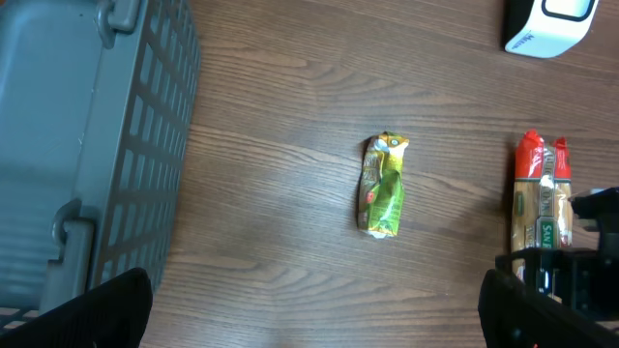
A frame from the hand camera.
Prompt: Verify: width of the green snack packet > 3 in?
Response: No

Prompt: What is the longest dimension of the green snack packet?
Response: 5.4 in

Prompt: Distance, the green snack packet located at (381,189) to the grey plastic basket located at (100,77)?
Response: 12.2 in

